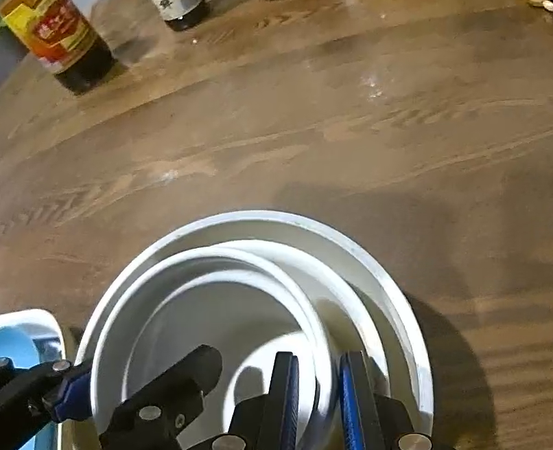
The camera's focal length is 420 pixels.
Which has the larger distance to the camera, point (117, 40) or point (528, 116)? Return JSON.
=> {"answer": "point (117, 40)"}
For this image, determine the depth of point (149, 115). I need it in metres. Return JSON.
=> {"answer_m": 0.330}
For this image, is the camera closer to point (71, 288) or not, when compared with point (538, 143)? Return JSON.
=> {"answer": false}
Which is nearer to the camera, would you say: point (275, 224) or point (79, 229)? Return JSON.
=> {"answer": "point (275, 224)"}
